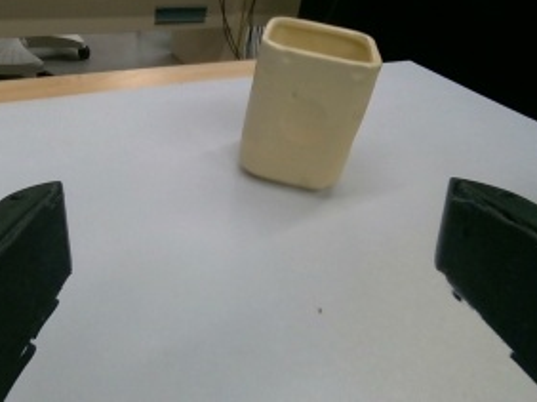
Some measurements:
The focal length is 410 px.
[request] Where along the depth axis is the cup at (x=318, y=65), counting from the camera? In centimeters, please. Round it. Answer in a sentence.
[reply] Looking through the camera, the cup at (x=318, y=65) is about 27 cm away.
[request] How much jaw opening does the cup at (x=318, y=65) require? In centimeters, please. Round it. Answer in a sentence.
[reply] Width-wise, the cup at (x=318, y=65) comes in at 8 cm.
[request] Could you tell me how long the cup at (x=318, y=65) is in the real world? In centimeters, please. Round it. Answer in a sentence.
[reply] The longest visible dimension of the cup at (x=318, y=65) is 13 cm.
